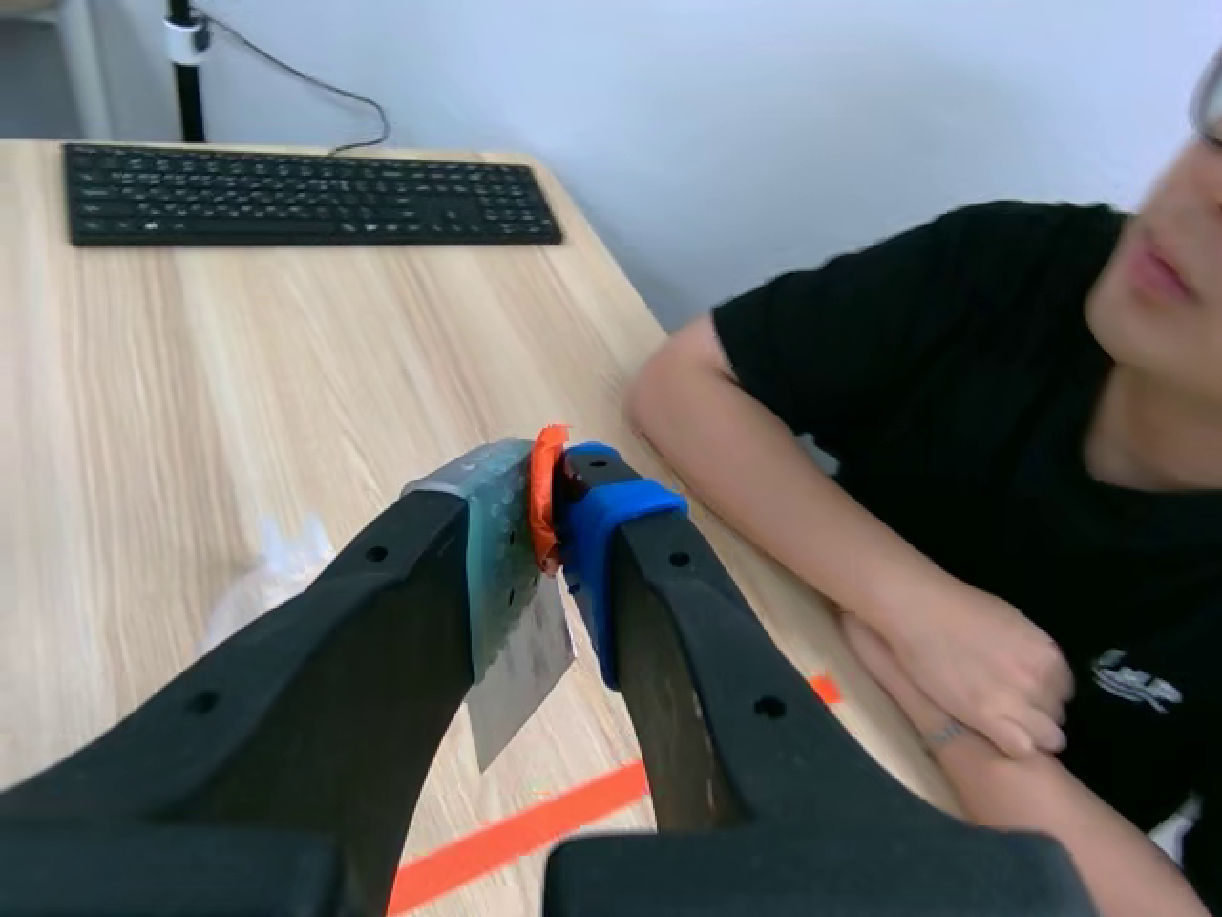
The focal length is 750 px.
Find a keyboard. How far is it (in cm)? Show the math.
Pixel: (304, 190)
Edge pixels: (67, 195), (543, 195)
Apparent size = 543 - 67 = 476 px
Actual size: about 40.2 cm
Depth = focal length * actual size / apparent size = 750 * 40.2 / 476 = 63.3 cm
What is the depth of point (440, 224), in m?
0.690
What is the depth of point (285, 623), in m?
0.074
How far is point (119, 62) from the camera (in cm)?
89.2
